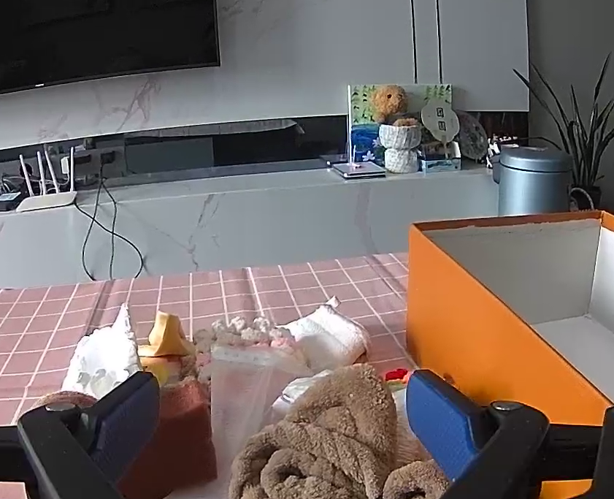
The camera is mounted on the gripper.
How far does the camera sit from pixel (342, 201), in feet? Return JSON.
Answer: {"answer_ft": 5.8}
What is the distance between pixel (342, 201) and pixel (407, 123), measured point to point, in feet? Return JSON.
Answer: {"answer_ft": 1.2}
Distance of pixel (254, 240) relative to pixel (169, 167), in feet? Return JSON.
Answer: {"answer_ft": 1.4}
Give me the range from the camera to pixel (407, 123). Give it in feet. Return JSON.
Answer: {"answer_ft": 6.0}
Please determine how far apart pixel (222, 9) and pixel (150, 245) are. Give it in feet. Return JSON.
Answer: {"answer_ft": 2.8}
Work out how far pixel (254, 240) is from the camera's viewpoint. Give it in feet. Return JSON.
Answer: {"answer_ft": 5.8}
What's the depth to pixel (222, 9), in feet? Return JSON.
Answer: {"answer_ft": 5.8}
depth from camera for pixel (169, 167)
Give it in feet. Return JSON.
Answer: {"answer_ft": 6.3}
